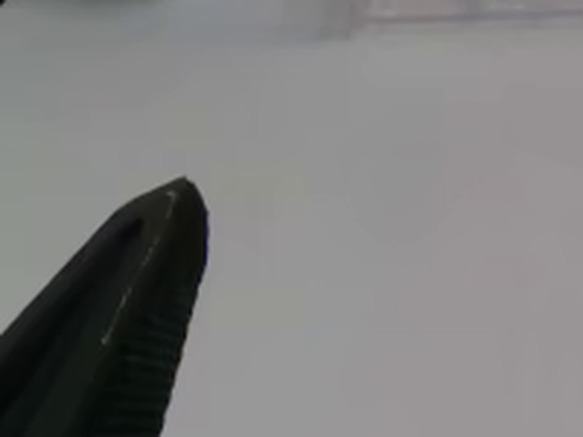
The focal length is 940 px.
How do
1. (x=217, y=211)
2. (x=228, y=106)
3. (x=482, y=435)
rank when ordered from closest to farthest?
(x=482, y=435), (x=217, y=211), (x=228, y=106)

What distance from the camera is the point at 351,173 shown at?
1.280ft

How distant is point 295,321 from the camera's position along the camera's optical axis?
327mm

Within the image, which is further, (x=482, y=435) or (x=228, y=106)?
(x=228, y=106)

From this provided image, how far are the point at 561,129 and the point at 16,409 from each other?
339mm

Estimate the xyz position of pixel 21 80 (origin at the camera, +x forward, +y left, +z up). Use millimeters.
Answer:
(492, 127, 67)

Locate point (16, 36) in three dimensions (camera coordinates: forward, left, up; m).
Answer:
(0.531, 0.140, 0.095)

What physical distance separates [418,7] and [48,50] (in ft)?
0.624

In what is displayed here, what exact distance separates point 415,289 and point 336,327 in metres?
0.031

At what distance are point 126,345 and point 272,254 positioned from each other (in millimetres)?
261

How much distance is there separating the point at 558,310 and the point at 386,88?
165mm

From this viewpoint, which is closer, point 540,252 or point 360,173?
point 540,252

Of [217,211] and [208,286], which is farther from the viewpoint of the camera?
[217,211]

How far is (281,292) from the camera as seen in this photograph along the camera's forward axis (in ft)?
1.113

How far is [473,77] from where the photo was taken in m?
0.435

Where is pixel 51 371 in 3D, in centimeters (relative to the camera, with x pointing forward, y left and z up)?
(9.2, 2.2, -1.4)

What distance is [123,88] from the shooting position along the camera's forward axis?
0.473 m

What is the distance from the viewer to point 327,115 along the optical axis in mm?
428

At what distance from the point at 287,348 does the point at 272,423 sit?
3.2cm

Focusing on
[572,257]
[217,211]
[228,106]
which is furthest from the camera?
[228,106]

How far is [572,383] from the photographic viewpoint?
0.283 meters

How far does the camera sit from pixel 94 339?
93mm

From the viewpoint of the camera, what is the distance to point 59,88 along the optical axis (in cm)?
48.2
